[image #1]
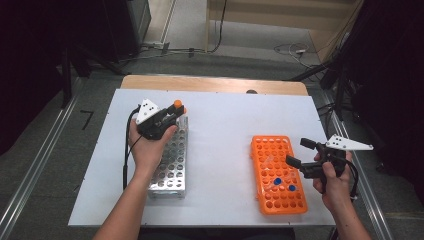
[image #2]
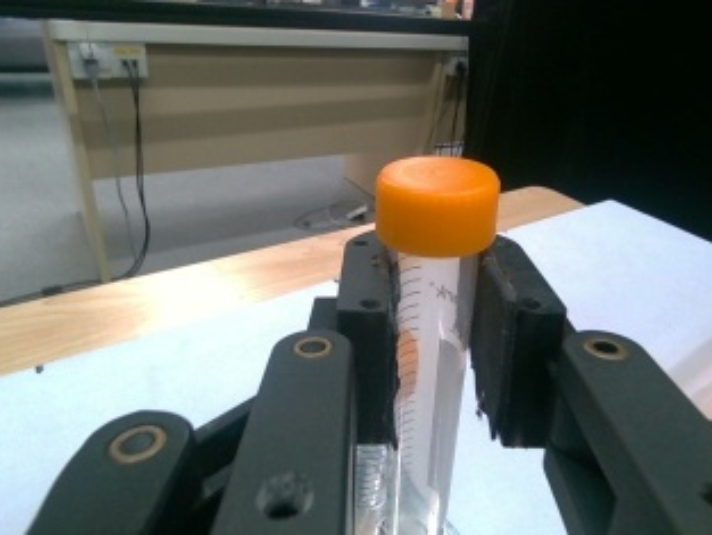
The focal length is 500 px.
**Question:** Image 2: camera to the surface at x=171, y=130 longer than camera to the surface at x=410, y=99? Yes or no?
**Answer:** no

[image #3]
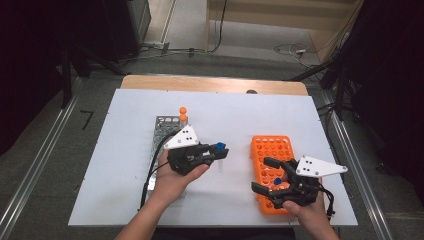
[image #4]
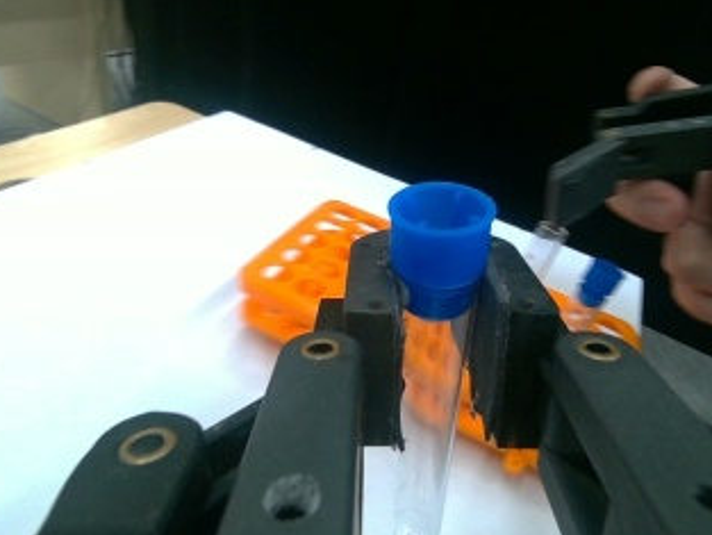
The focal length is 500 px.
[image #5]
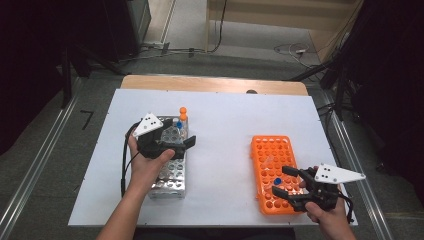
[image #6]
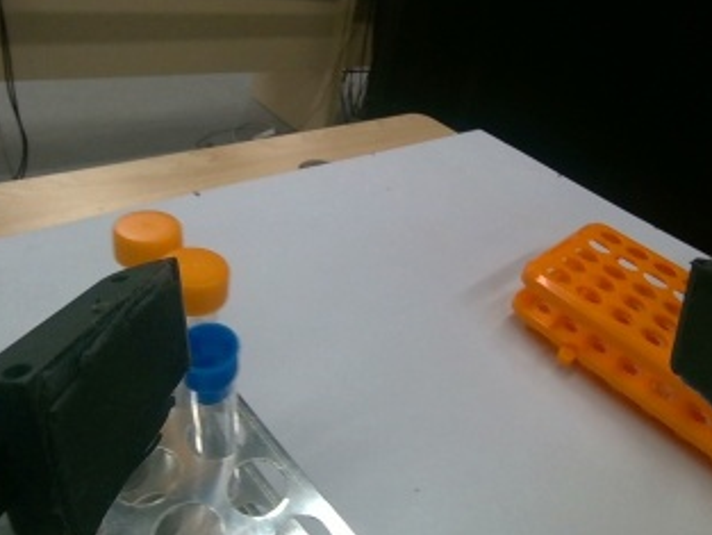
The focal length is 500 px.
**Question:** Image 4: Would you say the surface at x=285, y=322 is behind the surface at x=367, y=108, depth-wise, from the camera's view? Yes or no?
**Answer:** no

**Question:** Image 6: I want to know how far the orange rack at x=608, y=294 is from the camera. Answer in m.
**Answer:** 0.32 m

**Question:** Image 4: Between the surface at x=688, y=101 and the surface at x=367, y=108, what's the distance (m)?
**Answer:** 1.03 m

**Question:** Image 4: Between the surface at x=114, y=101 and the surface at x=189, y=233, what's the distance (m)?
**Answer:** 1.54 m

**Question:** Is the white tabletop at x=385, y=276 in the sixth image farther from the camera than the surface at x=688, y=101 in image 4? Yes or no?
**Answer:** yes

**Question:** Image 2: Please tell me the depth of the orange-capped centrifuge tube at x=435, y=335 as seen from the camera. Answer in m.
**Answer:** 0.09 m

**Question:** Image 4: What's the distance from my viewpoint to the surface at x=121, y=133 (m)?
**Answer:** 0.55 m

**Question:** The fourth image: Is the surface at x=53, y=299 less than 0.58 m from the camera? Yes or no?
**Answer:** yes

